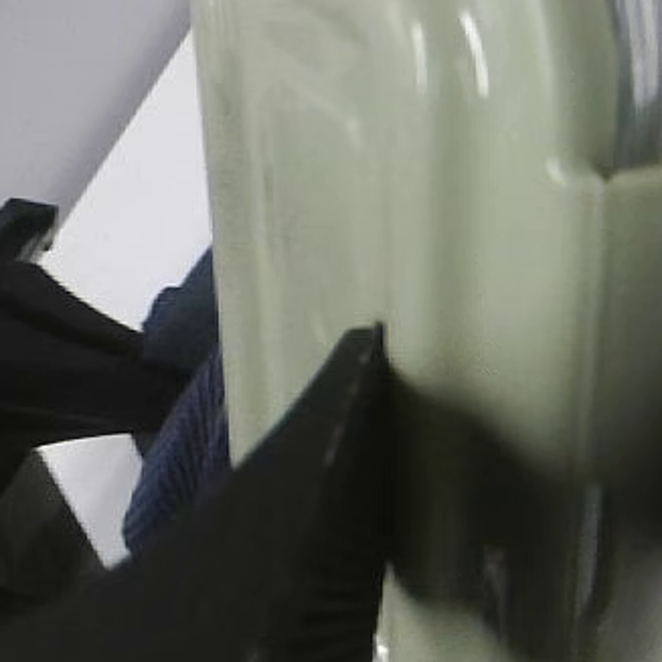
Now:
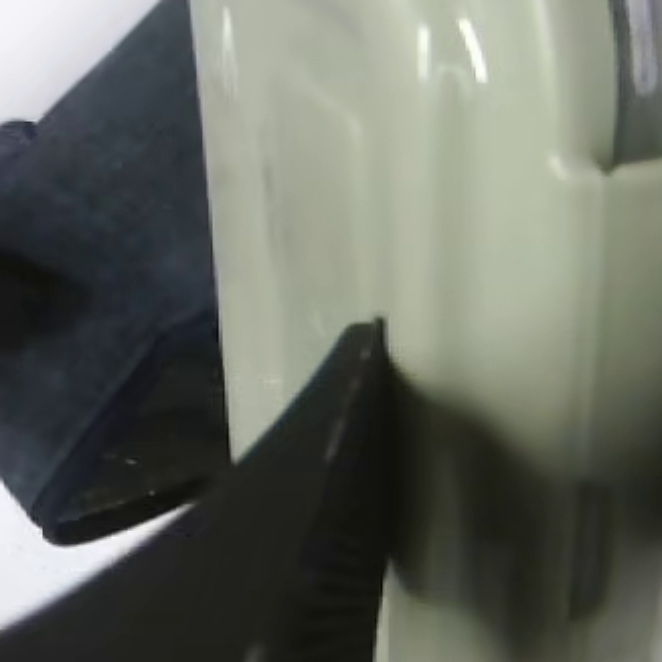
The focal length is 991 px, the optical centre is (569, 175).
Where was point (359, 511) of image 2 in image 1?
on the gripper
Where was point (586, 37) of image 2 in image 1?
moved
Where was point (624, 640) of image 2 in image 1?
moved
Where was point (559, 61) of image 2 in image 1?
moved
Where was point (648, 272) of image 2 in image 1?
moved
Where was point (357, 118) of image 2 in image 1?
moved
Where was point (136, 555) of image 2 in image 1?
on the gripper
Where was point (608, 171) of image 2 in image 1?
moved
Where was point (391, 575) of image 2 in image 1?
on the gripper
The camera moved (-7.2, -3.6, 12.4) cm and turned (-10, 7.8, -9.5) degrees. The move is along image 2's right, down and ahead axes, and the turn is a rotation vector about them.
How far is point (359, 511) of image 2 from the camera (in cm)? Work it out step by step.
Match in image 1: it moves with the camera, so can't triangulate
Depth ~ 8.8 cm
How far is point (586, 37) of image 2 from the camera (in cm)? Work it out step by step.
Match in image 1: it moved, so can't triangulate
Depth ~ 8.4 cm
